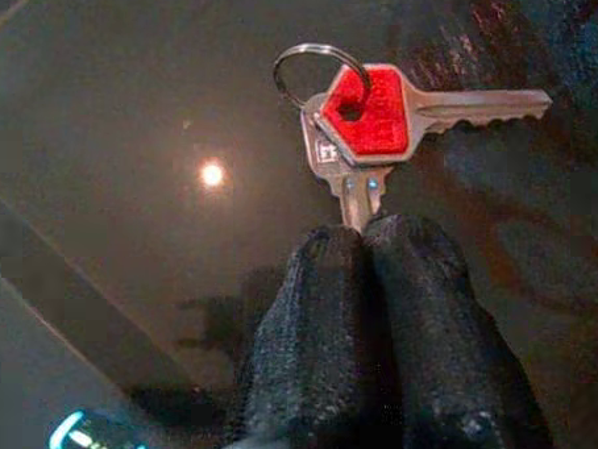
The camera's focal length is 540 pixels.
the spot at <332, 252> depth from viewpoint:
3.3 in
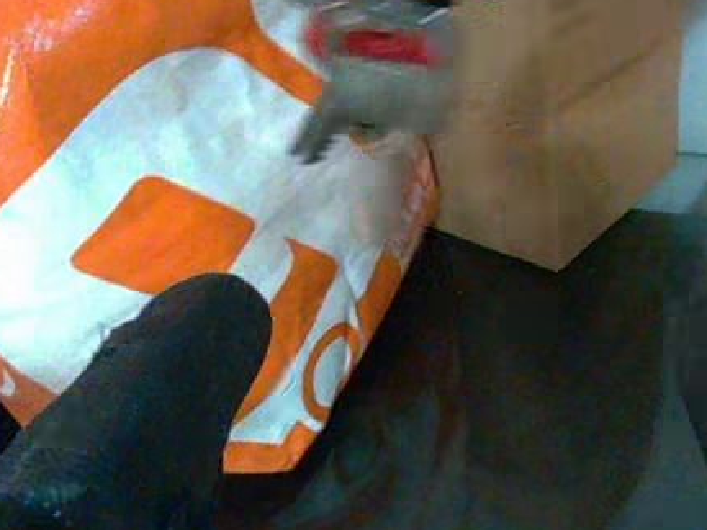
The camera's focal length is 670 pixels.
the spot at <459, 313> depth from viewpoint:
17.8 in
